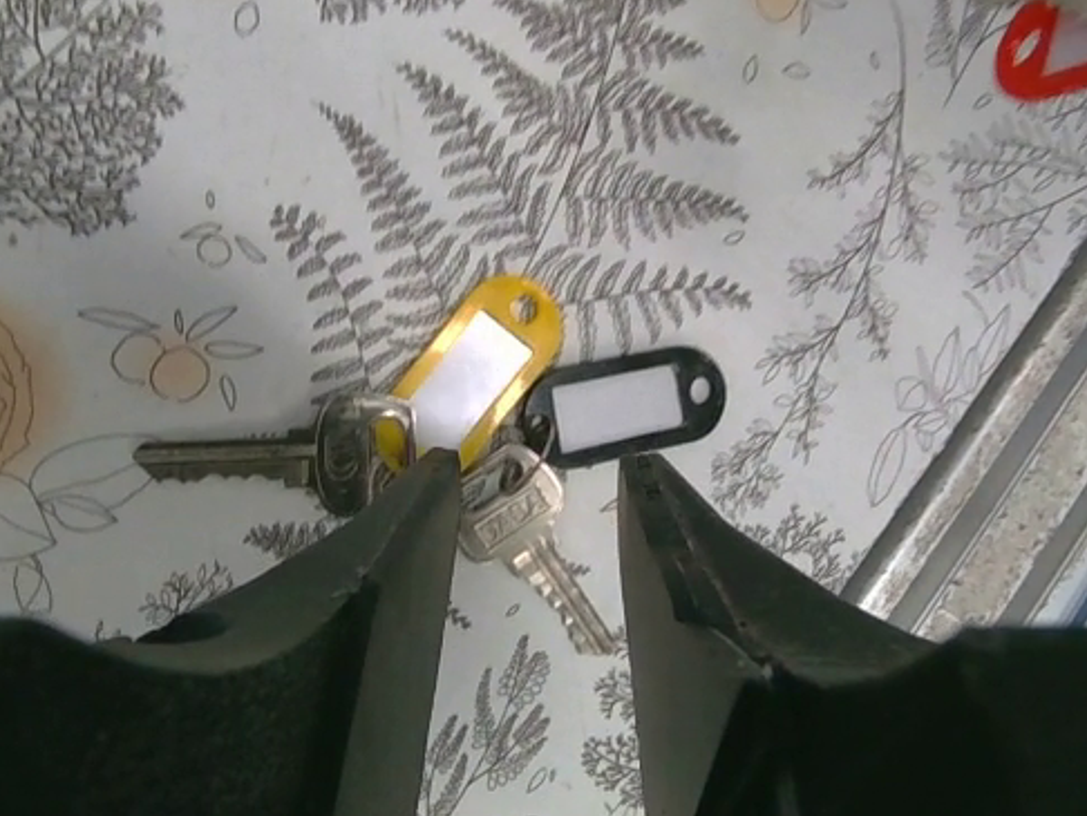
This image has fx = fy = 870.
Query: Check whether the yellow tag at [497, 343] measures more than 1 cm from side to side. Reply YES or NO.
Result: YES
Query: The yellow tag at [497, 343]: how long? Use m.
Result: Roughly 0.042 m
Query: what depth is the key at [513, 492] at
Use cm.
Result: Roughly 18.6 cm
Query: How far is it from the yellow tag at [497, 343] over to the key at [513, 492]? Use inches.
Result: Roughly 1.3 in
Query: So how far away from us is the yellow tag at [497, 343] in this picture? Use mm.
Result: Roughly 182 mm
